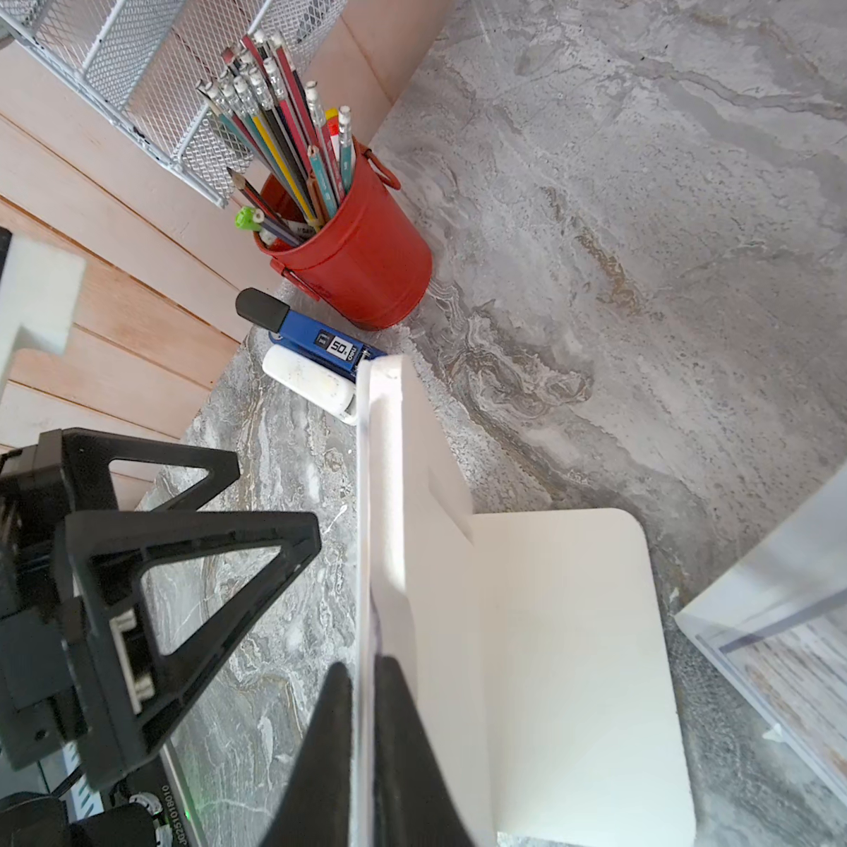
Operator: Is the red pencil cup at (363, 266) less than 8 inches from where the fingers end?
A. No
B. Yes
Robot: A.
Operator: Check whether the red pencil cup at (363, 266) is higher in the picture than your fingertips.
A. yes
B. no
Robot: A.
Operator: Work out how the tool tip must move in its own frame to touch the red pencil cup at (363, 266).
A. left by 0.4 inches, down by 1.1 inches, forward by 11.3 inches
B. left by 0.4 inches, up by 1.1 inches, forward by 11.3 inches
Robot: B.
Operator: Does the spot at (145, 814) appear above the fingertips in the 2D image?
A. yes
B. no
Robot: B.
